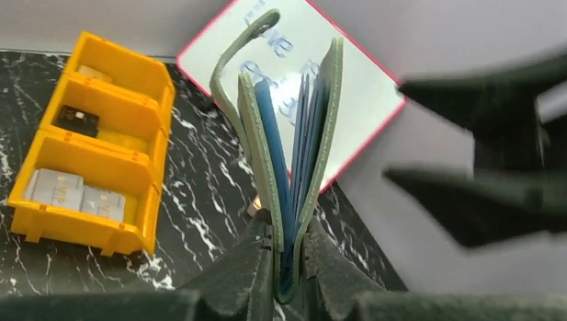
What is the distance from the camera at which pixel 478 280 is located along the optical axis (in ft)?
2.533

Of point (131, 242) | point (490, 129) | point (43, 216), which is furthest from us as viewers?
point (131, 242)

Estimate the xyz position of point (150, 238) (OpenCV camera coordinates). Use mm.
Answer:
(-182, 107, 547)

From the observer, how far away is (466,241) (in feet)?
0.814

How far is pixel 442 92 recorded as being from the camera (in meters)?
0.263

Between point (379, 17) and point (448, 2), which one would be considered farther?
point (379, 17)

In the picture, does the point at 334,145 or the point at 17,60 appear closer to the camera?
the point at 17,60

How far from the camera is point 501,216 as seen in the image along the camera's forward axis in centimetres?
22.0

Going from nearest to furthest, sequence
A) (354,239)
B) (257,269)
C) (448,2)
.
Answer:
(257,269) < (448,2) < (354,239)

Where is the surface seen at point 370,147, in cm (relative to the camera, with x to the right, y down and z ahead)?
(20.0, -2.9, 90.3)

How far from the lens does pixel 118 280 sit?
53.0 centimetres

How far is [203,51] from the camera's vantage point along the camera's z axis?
857 mm

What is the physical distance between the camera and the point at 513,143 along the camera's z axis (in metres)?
0.266

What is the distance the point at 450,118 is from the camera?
28.2cm

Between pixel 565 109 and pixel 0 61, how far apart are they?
0.756 m

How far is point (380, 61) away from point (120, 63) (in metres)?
0.529

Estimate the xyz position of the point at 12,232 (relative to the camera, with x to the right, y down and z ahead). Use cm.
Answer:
(-33.3, 8.8, 49.2)

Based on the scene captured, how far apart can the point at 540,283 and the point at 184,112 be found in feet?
2.453

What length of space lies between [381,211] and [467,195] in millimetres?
696

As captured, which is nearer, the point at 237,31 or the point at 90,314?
the point at 90,314

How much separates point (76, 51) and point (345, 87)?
49.9 cm

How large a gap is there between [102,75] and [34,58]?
108 mm

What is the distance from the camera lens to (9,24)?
2.157 feet
